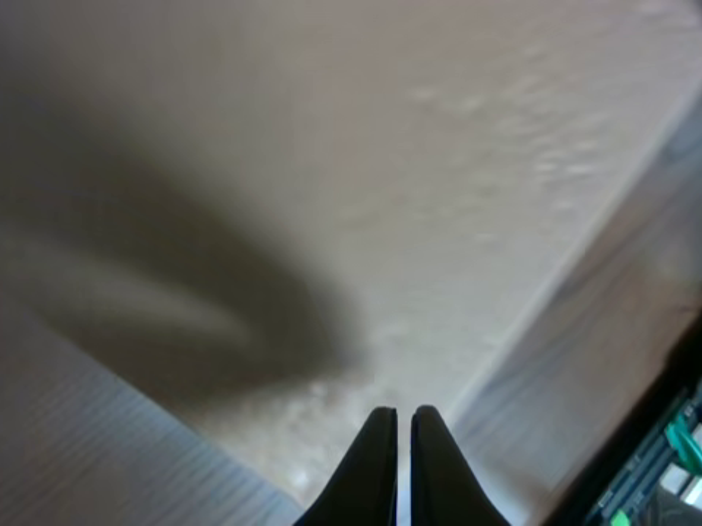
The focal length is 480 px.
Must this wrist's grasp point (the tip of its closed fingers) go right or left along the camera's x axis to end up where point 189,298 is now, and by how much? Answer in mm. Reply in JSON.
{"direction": "left", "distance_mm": 77}

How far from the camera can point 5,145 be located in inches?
7.05

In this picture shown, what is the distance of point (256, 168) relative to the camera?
0.674 ft

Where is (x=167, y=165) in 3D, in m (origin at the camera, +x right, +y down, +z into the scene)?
(-0.071, -0.038, 0.195)

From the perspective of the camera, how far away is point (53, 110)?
0.18 m

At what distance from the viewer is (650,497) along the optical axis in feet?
1.25

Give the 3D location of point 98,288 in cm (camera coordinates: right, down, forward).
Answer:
(-9.9, 1.0, 19.8)

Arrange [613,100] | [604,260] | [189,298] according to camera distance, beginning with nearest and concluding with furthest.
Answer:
[189,298], [613,100], [604,260]

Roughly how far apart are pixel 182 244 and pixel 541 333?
0.777 ft

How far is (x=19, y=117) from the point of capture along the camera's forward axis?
0.586ft

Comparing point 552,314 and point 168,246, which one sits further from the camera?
point 552,314

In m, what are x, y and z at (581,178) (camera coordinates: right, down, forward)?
(0.155, -0.056, 0.304)

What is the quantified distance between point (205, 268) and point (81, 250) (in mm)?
45

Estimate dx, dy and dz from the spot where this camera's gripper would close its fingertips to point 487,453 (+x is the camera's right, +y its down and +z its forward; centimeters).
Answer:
(8.4, 9.7, 22.1)

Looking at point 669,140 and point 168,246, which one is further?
point 669,140

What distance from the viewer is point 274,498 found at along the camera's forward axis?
0.833ft

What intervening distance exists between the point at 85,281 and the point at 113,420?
0.06 metres

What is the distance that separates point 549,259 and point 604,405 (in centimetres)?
14.9

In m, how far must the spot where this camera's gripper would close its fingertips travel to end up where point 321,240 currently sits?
0.14

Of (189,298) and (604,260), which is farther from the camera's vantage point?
(604,260)

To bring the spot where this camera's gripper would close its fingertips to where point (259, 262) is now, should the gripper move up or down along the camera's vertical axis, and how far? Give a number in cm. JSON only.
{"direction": "up", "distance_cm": 3.4}

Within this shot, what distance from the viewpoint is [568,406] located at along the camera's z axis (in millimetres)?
342

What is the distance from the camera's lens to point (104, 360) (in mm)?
208

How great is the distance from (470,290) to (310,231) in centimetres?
11.1

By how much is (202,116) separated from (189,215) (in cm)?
4.0

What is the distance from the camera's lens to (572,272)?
0.32 metres

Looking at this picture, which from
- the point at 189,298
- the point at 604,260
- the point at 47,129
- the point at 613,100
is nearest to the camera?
the point at 47,129
